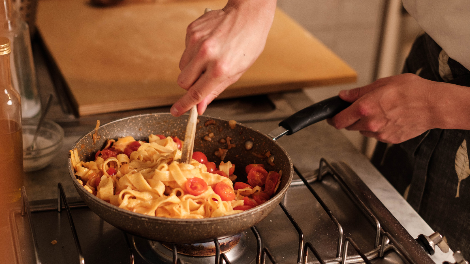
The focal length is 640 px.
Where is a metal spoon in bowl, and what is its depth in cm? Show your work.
Pixel: (40, 124)
Edge pixels: (28, 152), (52, 95)
Apparent span = √((52 - 28)² + (152 - 95)²) = 62 px
Actual span ≈ 9.0 cm
Depth = focal length · actual span / apparent span = 640 · 9.0 / 62 = 92.9 cm
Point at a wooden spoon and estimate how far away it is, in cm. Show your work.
Pixel: (191, 130)
Edge pixels: (186, 163), (208, 8)
Apparent span = √((208 - 186)² + (163 - 8)²) = 157 px
Actual span ≈ 19.0 cm
Depth = focal length · actual span / apparent span = 640 · 19.0 / 157 = 77.5 cm
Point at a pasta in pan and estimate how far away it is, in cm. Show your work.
Pixel: (168, 181)
Edge pixels: (73, 165), (273, 193)
Apparent span = √((273 - 73)² + (193 - 165)²) = 202 px
Actual span ≈ 24.0 cm
Depth = focal length · actual span / apparent span = 640 · 24.0 / 202 = 76.0 cm
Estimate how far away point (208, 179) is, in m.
0.768
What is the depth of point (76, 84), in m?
1.115
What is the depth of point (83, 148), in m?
0.808
